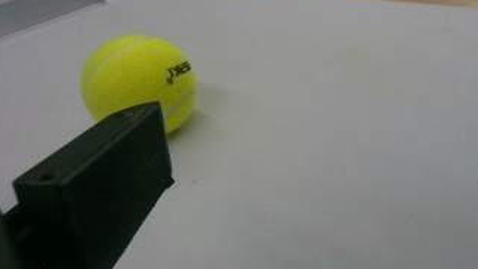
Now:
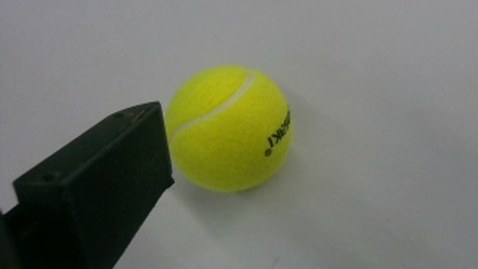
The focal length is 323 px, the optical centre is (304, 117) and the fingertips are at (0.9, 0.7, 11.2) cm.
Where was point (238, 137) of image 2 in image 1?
[140, 66]
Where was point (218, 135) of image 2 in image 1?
[123, 65]
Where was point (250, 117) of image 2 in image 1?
[150, 52]
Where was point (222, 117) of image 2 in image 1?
[126, 52]
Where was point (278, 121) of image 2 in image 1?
[177, 60]
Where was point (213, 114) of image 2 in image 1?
[118, 53]
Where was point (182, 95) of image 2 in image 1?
[92, 55]
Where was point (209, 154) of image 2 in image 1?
[116, 81]
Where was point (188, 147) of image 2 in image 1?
[99, 81]
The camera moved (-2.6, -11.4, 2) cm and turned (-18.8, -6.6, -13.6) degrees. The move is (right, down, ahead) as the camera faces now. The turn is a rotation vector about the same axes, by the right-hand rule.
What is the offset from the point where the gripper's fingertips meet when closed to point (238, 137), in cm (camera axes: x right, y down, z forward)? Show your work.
Match in image 1: (140, 66)
Lens distortion: small
Corrected for the turn = (140, 66) rotated by (18.8, 6.6, 13.6) degrees = (197, -84)
Parallax in y = -84 − 137 = -221 px
Pixels from centre = -84 − 117 = -201 px
Depth = (focal length × move down − pixels from centre × move ahead) ÷ parallax = (323 × (-11.4) − (-201) × 2) ÷ (-221) = (-3682.2 − (-402)) ÷ (-221) = -3280.2 ÷ (-221) = 14.8 cm
Right of the camera = (x − centre x) × depth ÷ focal length = (238 − 304) × 14.8 ÷ 323 = -3.0 cm
Down from the camera = (y − centre y) × depth ÷ focal length = (137 − 117) × 14.8 ÷ 323 = 0.9 cm
From the fingertips = (right, down, depth) − fingertips = (-3.0, 0.9, 14.8) − (0.9, 0.7, 11.2) = (-3.9, 0.2, 3.6) cm
Between the fingers? no
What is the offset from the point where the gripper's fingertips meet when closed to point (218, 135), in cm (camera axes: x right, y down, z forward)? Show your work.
Match in image 1: (123, 65)
Lens distortion: small
Corrected for the turn = (123, 65) rotated by (18.8, 6.6, 13.6) degrees = (180, -89)
Parallax in y = -89 − 135 = -224 px
Pixels from centre = -89 − 117 = -206 px
Depth = (focal length × move down − pixels from centre × move ahead) ÷ parallax = (323 × (-11.4) − (-206) × 2) ÷ (-224) = (-3682.2 − (-412)) ÷ (-224) = -3270.2 ÷ (-224) = 14.6 cm
Right of the camera = (x − centre x) × depth ÷ focal length = (218 − 304) × 14.6 ÷ 323 = -3.9 cm
Down from the camera = (y − centre y) × depth ÷ focal length = (135 − 117) × 14.6 ÷ 323 = 0.8 cm
From the fingertips = (right, down, depth) − fingertips = (-3.9, 0.8, 14.6) − (0.9, 0.7, 11.2) = (-4.8, 0.1, 3.4) cm
Between the fingers? no
